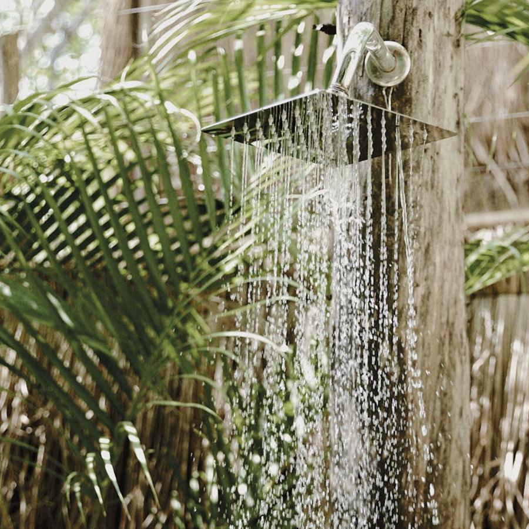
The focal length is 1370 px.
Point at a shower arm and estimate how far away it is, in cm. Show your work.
Pixel: (376, 59)
Endpoints: (338, 64), (408, 53)
Size in pixels = sqrt((408 - 338)**2 + (64 - 53)**2) = 71 px
Physical size ~ 9.1 cm
Distance = focal length * physical size / size in pixels = 1370 * 9.1 / 71 = 175.6 cm
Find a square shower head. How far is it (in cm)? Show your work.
Pixel: (333, 113)
Endpoints: (207, 126), (453, 133)
Size in pixels = sqrt((453 - 207)**2 + (133 - 126)**2) = 246 px
Physical size ~ 29.7 cm
Distance = focal length * physical size / size in pixels = 1370 * 29.7 / 246 = 165.4 cm
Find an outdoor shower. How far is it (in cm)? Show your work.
Pixel: (341, 105)
Endpoints: (203, 130), (408, 72)
Size in pixels = sqrt((408 - 203)**2 + (130 - 72)**2) = 213 px
Physical size ~ 25.6 cm
Distance = focal length * physical size / size in pixels = 1370 * 25.6 / 213 = 164.7 cm
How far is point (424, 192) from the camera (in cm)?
181.4
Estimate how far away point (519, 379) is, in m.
2.639
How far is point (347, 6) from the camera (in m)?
1.859
